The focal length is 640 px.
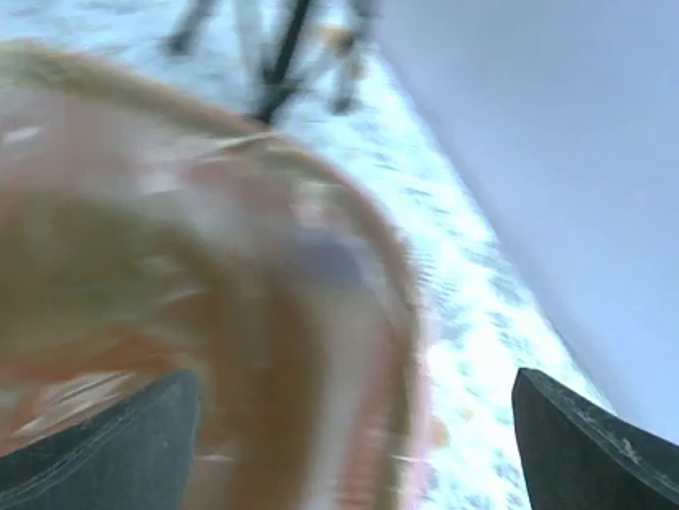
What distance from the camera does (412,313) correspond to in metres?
0.265

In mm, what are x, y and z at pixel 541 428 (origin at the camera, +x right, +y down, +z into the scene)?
(41, 36, 126)

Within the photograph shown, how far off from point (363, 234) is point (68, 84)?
0.129 meters

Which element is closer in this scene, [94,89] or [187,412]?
[187,412]

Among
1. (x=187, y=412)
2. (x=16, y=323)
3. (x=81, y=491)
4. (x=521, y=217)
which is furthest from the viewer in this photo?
(x=521, y=217)

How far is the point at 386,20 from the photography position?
2.274 feet

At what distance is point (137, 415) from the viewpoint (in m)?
0.112

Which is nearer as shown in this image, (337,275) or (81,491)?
(81,491)

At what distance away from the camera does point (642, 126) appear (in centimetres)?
51.1

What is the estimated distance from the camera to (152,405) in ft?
0.390

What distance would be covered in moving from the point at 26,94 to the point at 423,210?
456mm

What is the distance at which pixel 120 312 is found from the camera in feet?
0.853

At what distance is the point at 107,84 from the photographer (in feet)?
0.839

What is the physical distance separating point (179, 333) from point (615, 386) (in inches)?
20.82

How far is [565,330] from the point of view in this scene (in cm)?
65.6

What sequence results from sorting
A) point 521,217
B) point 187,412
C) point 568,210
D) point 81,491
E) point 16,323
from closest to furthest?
point 81,491 < point 187,412 < point 16,323 < point 568,210 < point 521,217

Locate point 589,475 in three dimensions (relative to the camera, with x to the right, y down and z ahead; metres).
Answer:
(0.041, 0.036, 0.099)

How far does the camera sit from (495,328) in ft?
2.073

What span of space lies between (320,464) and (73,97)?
6.63 inches

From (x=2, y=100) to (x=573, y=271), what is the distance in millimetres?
533

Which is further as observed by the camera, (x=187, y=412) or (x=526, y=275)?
(x=526, y=275)

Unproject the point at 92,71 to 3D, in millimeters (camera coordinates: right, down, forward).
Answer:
(-96, -71, 256)

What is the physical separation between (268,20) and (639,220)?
0.416m
